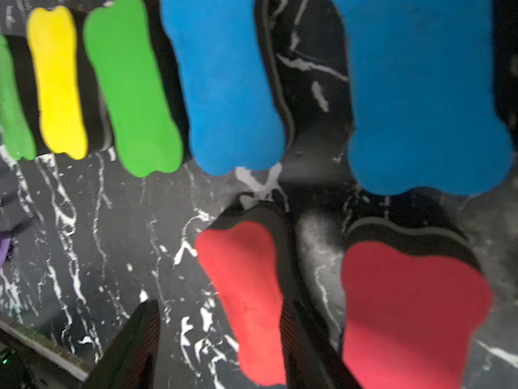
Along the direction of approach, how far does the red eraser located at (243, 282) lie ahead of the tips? Still 2.0 centimetres.
